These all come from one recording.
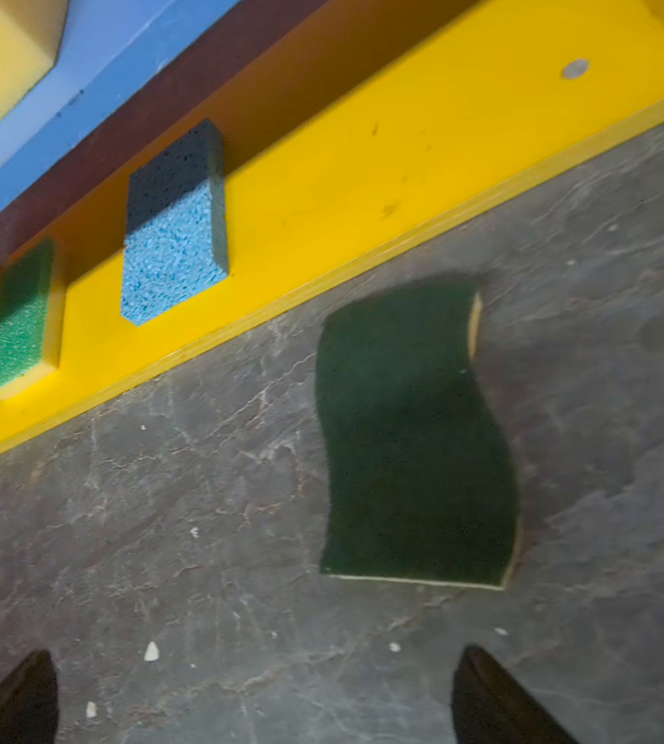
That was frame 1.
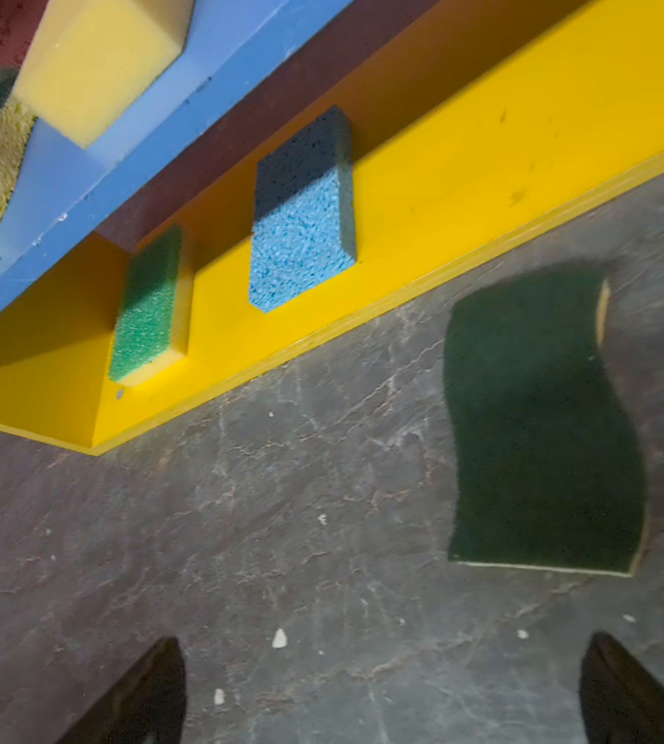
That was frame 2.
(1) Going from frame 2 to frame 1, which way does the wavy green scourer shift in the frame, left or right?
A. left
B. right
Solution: A
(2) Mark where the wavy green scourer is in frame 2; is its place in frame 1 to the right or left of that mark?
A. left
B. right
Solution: A
